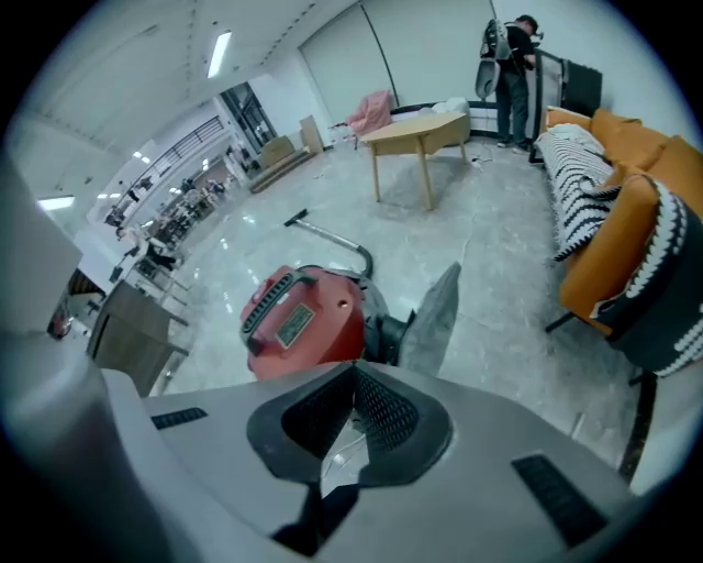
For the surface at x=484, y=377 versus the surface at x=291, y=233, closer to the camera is the surface at x=484, y=377.
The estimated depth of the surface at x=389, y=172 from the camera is 144.0 cm.
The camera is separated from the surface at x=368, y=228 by 101.2 cm.
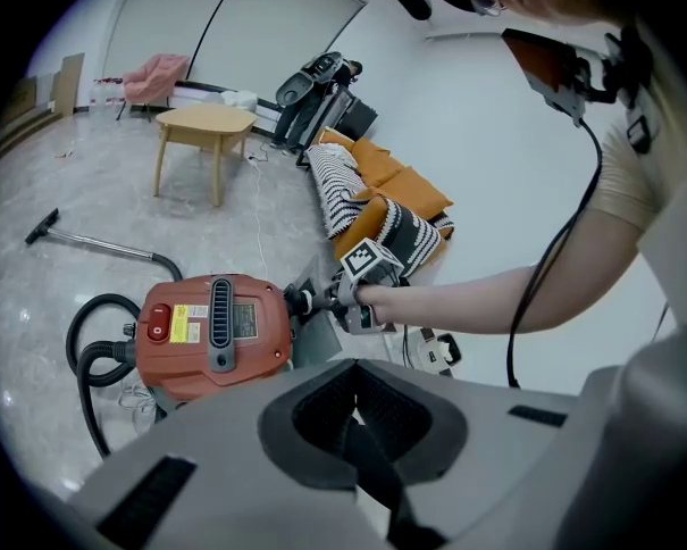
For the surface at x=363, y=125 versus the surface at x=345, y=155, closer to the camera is the surface at x=345, y=155.
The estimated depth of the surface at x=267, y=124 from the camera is 200.4 cm.
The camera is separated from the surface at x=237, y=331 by 23.8 cm.
